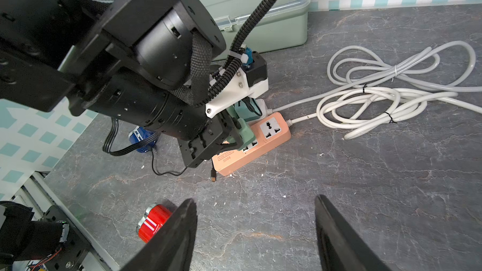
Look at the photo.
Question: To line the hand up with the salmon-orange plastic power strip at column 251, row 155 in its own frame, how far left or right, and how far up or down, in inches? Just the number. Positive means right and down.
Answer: (-0.2, 5.3)

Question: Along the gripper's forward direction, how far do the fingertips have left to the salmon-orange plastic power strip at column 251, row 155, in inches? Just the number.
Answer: 8.2

